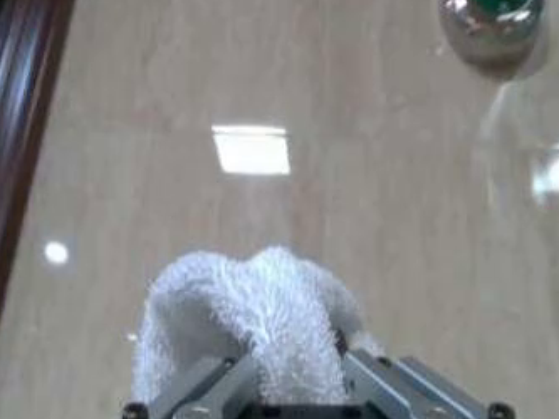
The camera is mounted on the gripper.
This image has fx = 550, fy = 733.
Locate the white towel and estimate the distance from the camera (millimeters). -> (255, 315), 163 mm
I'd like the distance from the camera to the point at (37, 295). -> approx. 427 mm
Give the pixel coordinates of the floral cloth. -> not in view
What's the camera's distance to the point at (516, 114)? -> approx. 458 mm
